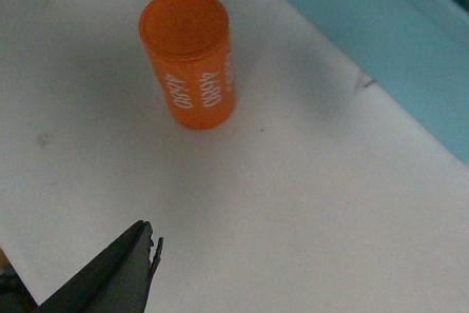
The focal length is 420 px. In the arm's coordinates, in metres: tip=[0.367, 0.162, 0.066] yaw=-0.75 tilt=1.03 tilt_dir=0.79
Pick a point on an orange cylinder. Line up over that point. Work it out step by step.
Orange cylinder: pixel (184, 36)
Spot straight below the gripper: (268, 303)
Offset right in the picture ≈ -0.050 m
Offset up in the picture ≈ 0.112 m
Picture right, in the arm's axes = (cos(yaw), sin(yaw)) = (cos(-0.75), sin(-0.75)) = (0.732, -0.682)
Picture up, in the arm's axes = (-sin(yaw), cos(yaw)) = (0.682, 0.732)
Move = offset right * picture right + offset up * picture up = -0.050 * (0.732, -0.682) + 0.112 * (0.682, 0.732) = (0.040, 0.116) m
Target = tip + move = (0.367, 0.162) + (0.040, 0.116) = (0.407, 0.278) m
Distance to move = sqrt(0.040^2 + 0.116^2) = 0.123 m
Lined up already (within 0.02 m)? 0.123 >= 0.02, so no
